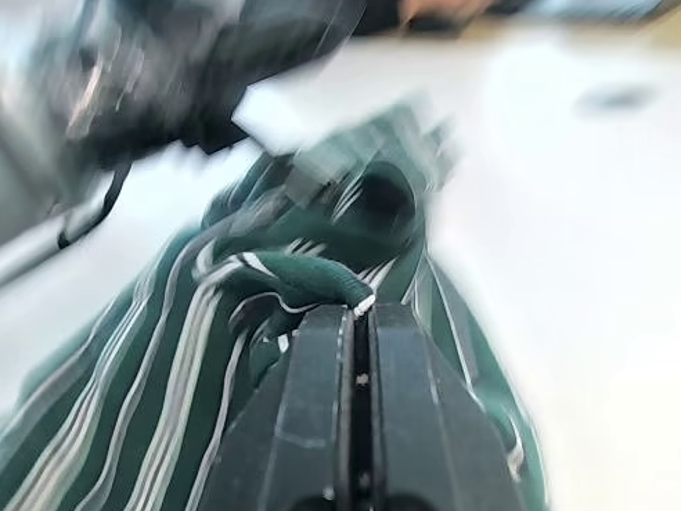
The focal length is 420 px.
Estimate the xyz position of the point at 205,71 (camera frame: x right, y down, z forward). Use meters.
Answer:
(-0.054, -0.073, 0.177)

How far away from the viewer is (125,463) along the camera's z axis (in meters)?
0.132

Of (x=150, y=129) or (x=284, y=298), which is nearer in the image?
(x=284, y=298)

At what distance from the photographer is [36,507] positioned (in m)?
0.125

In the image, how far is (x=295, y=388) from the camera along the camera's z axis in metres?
0.063

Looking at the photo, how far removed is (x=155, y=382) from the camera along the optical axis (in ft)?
0.453

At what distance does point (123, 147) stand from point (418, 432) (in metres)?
0.165

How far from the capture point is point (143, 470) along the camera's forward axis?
0.427ft

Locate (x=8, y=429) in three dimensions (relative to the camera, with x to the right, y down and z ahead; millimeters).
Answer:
(-112, 59, 139)

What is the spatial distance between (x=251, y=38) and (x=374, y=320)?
0.153m

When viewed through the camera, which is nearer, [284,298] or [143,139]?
[284,298]

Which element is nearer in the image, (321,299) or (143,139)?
(321,299)

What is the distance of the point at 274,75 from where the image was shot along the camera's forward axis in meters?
0.197

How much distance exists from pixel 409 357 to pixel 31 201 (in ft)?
0.525

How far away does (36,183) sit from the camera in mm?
160

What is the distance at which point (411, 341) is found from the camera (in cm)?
7.2

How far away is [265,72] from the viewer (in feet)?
0.633

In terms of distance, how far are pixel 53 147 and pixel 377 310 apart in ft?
0.470

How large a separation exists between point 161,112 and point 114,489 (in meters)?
0.137

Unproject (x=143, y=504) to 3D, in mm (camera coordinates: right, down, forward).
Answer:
(-61, 76, 123)
